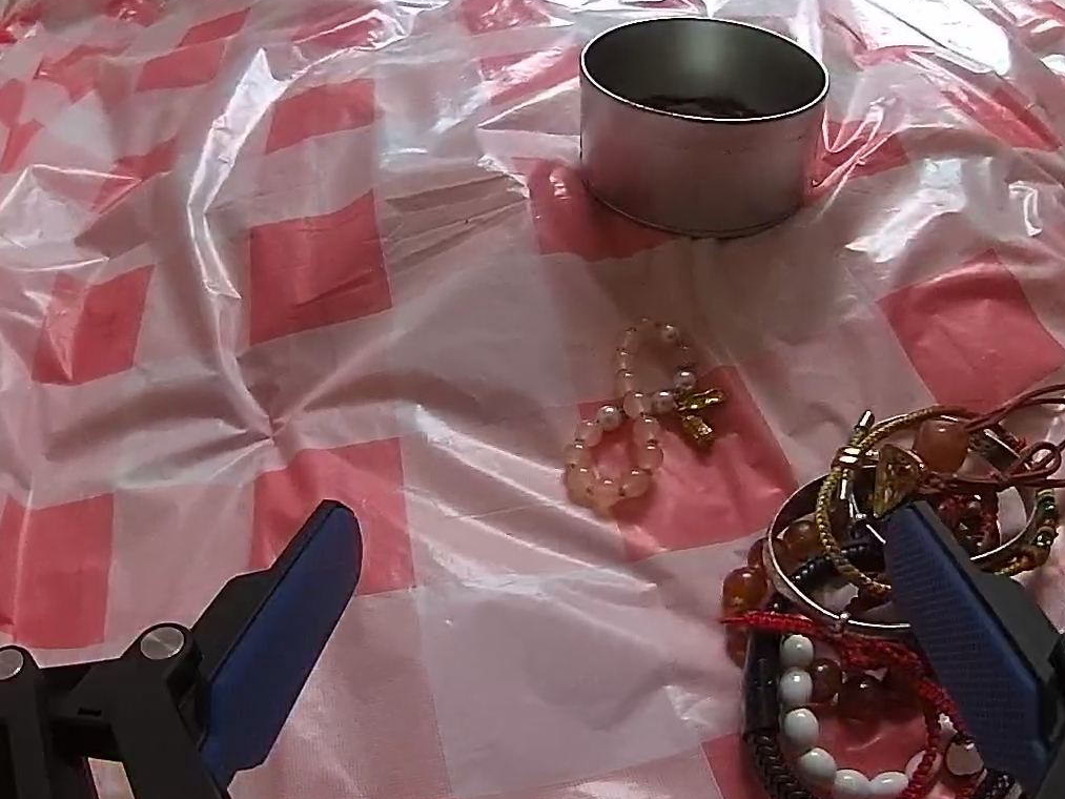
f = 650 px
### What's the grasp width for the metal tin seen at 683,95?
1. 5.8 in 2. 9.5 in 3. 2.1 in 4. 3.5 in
4

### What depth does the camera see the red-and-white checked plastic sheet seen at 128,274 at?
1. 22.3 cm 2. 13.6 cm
1

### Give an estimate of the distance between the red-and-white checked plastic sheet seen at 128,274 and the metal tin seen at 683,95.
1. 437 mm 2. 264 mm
2

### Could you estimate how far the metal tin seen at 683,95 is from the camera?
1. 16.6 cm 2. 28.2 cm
2

